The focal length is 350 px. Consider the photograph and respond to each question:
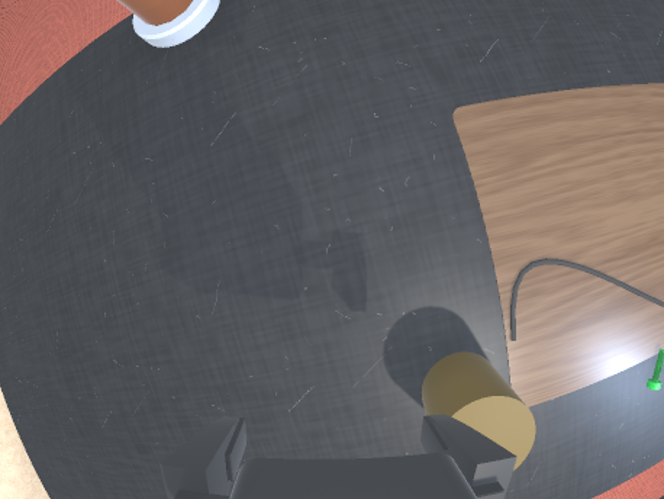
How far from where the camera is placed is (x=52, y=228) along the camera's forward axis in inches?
11.49

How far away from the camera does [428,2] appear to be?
0.24 meters

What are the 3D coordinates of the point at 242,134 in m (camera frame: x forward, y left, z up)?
(0.260, 0.069, 0.092)

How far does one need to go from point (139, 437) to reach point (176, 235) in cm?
21.3

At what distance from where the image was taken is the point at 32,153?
0.30 meters

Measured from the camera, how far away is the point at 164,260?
10.66 inches

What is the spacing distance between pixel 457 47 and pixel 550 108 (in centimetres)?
8.7

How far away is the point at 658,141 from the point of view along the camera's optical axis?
0.682 ft

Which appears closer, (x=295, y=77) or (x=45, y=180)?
(x=295, y=77)

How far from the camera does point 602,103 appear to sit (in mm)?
217

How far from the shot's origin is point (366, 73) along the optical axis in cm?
24.6

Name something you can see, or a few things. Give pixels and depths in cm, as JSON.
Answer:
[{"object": "bolt", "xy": [654, 379], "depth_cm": 20.3}, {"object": "cylinder", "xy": [480, 401], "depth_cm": 16.1}]

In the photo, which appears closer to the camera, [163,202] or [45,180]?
[163,202]

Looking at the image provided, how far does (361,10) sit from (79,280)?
0.36 m

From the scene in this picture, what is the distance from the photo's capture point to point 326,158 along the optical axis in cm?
25.1

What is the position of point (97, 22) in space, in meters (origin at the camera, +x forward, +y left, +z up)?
(1.033, 0.963, 1.000)

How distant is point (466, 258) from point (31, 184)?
0.46 m
